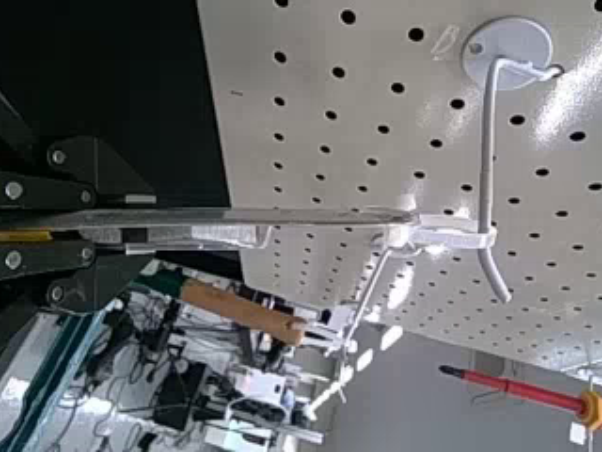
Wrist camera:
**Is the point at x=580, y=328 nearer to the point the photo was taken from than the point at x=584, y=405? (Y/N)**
N.

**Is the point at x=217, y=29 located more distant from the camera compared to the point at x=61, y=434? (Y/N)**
N.

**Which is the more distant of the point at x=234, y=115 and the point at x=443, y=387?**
The point at x=443, y=387.

